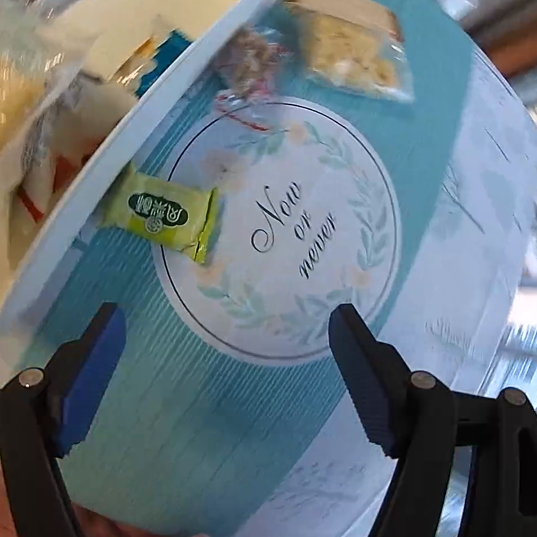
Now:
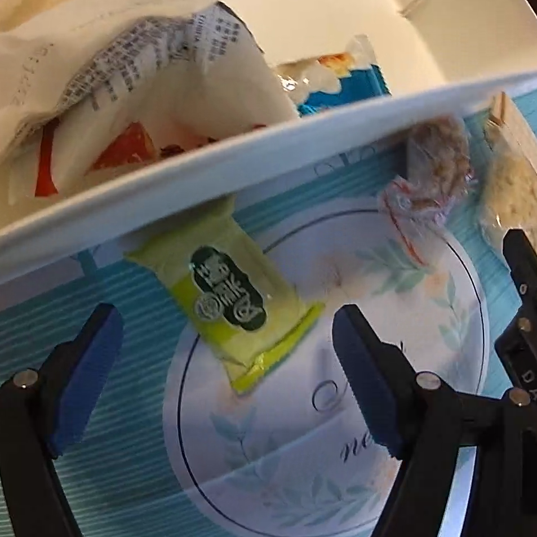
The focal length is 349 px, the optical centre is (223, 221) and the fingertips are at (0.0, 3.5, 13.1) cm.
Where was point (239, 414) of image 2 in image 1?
[215, 279]
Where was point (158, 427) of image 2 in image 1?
[174, 314]
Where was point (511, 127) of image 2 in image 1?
out of view
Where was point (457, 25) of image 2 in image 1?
out of view
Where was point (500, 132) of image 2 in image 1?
[300, 6]
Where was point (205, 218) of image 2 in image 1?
[124, 181]
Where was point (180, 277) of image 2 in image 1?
[129, 218]
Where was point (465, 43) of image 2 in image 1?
out of view
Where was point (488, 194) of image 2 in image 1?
[304, 57]
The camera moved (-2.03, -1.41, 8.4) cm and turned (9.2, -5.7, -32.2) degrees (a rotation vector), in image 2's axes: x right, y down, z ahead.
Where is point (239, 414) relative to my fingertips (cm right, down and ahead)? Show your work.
In image 1: (215, 279)
Lens distortion: too large to triangulate
Estimated depth: about 13.1 cm
Right of the camera: about 0.6 cm
Down from the camera: about 8.2 cm
Offset = (right, down, depth) - fingertips = (0.6, 8.2, 13.1) - (0.0, 3.5, 13.1) = (0.6, 4.7, 0.0) cm
Would closing now pinch that exact spot? no
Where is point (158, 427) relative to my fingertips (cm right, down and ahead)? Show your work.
In image 1: (174, 314)
Lens distortion: too large to triangulate
Estimated depth: about 12.4 cm
Right of the camera: about -2.7 cm
Down from the camera: about 8.5 cm
Offset = (right, down, depth) - fingertips = (-2.7, 8.5, 12.4) - (0.0, 3.5, 13.1) = (-2.7, 5.0, -0.7) cm
Would closing now pinch that exact spot? no
